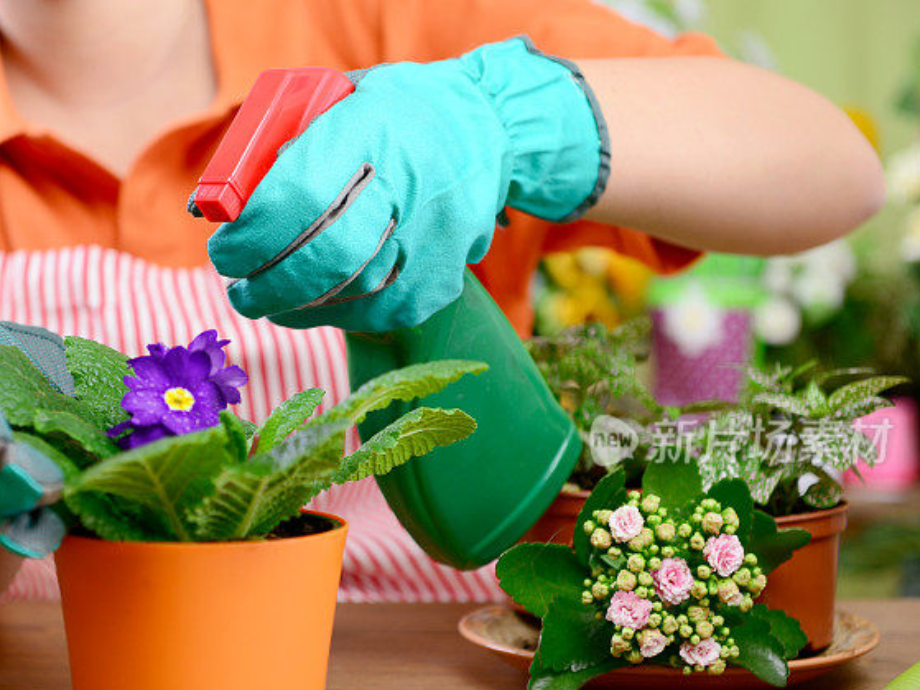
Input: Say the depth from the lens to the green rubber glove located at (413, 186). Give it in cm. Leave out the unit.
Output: 78.5
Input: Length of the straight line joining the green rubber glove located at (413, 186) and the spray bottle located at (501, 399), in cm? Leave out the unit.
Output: 10.9
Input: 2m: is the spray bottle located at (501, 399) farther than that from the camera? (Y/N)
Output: N
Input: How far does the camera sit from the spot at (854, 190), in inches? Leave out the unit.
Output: 41.8
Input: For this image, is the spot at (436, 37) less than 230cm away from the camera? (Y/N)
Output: Y
